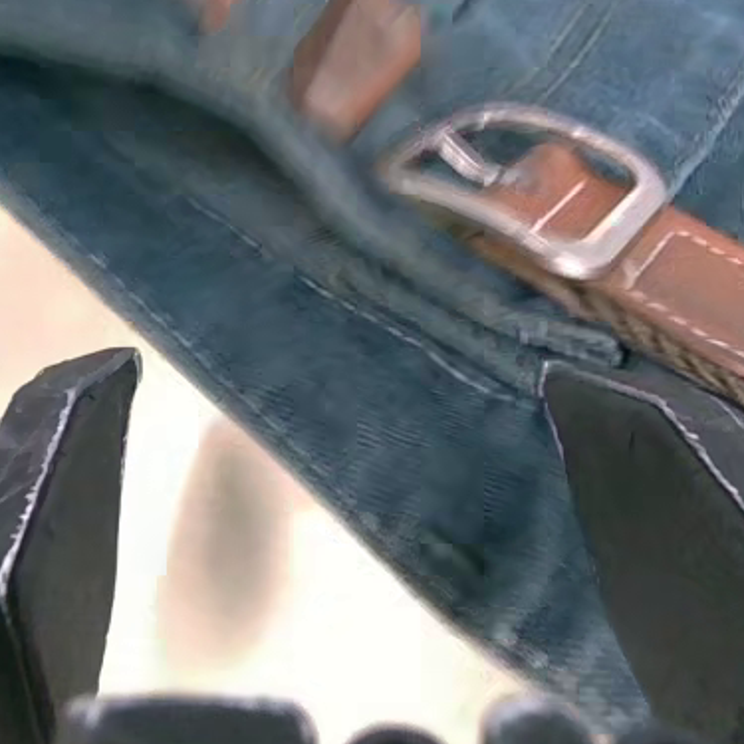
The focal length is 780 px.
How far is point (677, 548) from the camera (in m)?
0.074
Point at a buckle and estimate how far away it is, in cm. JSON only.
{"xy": [582, 258], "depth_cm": 11.9}
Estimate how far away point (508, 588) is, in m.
0.111
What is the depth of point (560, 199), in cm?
12.6
